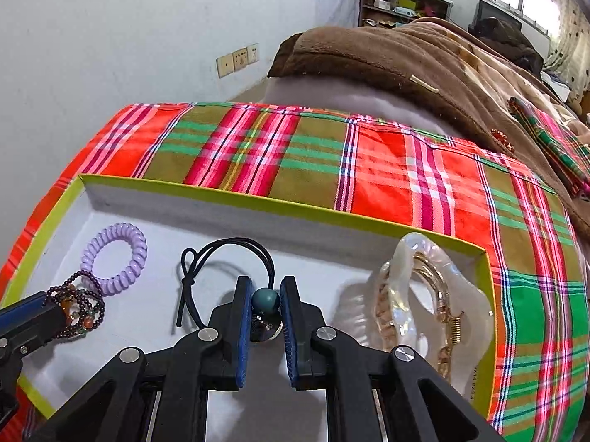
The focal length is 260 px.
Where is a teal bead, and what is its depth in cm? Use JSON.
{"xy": [264, 299], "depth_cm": 11.2}
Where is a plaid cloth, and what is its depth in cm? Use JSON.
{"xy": [359, 164], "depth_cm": 17.5}
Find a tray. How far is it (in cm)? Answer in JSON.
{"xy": [266, 430], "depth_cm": 9.1}
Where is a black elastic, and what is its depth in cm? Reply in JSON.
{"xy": [202, 256], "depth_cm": 14.6}
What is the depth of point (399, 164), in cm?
17.6
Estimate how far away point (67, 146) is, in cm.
58.0
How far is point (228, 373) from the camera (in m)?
0.066
